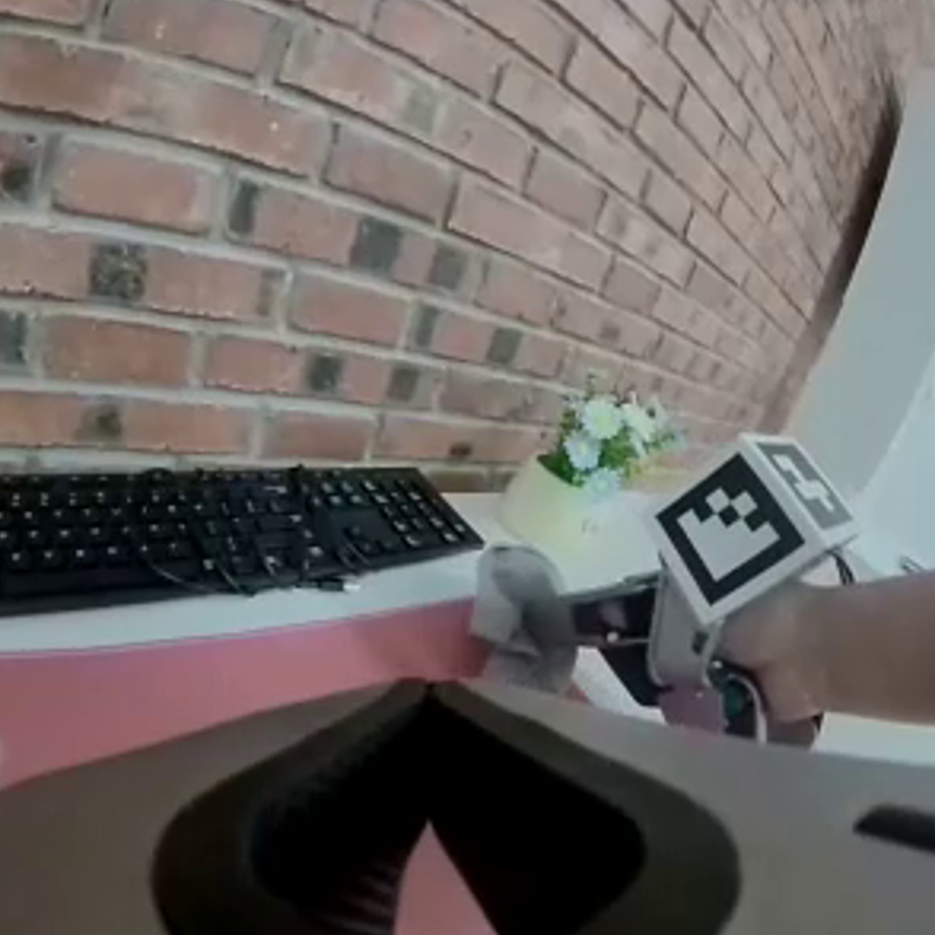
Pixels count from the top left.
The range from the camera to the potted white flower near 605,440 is 16.2 inches.
